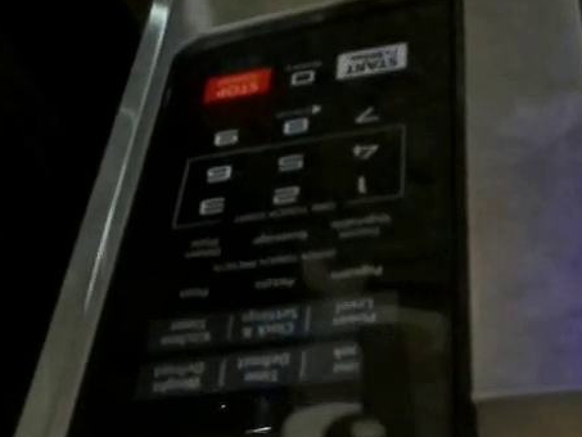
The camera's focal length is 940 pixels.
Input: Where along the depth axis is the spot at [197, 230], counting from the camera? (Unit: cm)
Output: roughly 24.1 centimetres
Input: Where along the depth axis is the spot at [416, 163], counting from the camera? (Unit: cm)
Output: roughly 22.8 centimetres
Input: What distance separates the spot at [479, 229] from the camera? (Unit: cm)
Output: roughly 16.1 centimetres
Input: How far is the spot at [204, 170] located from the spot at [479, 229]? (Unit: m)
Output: roughly 0.111 metres
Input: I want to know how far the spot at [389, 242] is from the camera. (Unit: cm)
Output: roughly 21.4 centimetres
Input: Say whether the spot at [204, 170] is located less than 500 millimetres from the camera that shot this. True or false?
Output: true
